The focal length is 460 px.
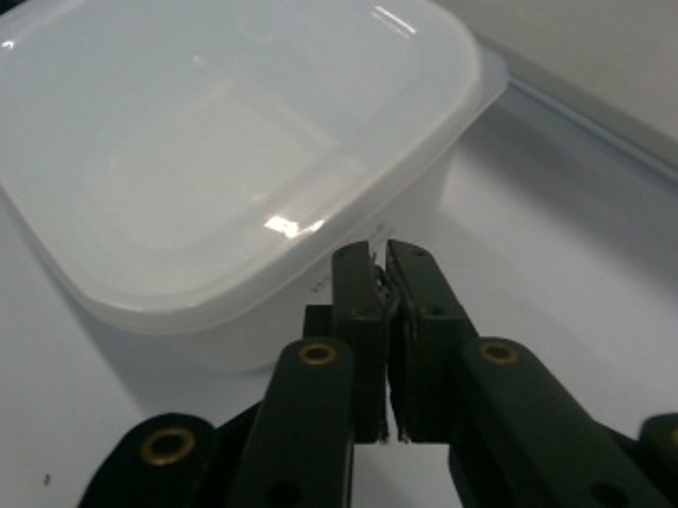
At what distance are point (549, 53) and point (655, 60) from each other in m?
0.038

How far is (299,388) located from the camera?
0.206 feet

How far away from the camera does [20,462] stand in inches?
5.44

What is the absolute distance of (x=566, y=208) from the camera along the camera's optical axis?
16.3 cm

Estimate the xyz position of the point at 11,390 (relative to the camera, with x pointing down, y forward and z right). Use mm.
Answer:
(45, 149, -107)

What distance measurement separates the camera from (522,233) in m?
0.160

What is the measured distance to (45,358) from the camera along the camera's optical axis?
15.3cm

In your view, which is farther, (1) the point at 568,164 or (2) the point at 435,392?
(1) the point at 568,164

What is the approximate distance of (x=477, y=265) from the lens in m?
0.156

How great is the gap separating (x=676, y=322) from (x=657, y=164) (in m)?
0.058

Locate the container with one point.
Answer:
(208, 159)

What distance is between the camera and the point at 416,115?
0.103 meters

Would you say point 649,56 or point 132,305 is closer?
point 132,305

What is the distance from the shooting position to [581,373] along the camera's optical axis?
0.448 feet

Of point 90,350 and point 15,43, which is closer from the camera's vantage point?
point 15,43

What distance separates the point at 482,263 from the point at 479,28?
0.334ft

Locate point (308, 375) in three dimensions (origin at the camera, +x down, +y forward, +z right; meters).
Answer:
(0.017, 0.066, -0.004)

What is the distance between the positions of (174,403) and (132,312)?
0.220 feet
